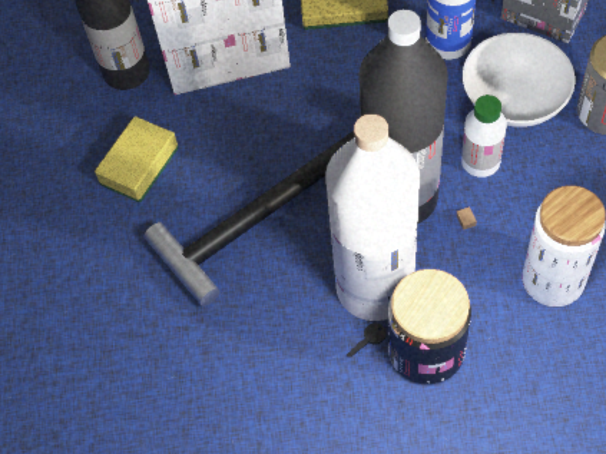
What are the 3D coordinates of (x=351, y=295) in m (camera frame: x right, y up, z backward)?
(0.052, -0.074, -1.179)

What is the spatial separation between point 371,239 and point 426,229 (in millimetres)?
228

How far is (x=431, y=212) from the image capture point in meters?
1.276

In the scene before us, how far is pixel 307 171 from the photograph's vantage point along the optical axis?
128.7 centimetres

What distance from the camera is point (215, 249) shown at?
1255 mm

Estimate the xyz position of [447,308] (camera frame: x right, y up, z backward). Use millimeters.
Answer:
(143, -81, -1084)

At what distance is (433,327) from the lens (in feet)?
3.527

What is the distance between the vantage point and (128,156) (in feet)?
4.283

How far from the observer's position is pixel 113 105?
1384mm

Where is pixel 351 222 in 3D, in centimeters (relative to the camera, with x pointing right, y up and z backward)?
(4.6, 0.4, -103.4)

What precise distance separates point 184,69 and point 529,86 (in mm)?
423

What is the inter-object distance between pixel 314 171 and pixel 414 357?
0.930 ft

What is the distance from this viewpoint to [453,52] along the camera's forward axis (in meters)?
1.373

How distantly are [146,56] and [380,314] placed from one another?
1.500 feet

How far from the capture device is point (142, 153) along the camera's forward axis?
130.6cm

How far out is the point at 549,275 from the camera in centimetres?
114.5
